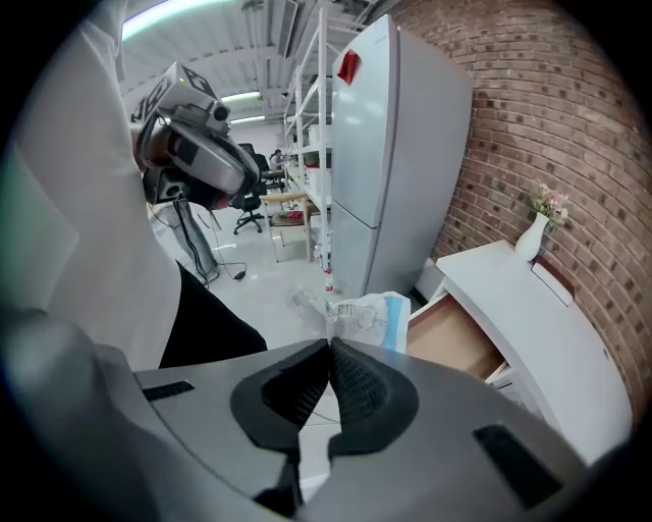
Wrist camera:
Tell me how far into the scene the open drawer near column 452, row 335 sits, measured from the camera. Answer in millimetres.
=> The camera is 442 mm from the open drawer near column 452, row 335.
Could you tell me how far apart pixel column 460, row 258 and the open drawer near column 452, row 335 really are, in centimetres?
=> Roughly 28.5 cm in a straight line.
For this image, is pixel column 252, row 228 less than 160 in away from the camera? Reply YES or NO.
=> YES
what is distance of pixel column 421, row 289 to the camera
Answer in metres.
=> About 1.182 m.
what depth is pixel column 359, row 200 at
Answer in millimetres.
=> Looks like 737 mm.
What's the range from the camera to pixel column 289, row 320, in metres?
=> Looks like 1.112 m.
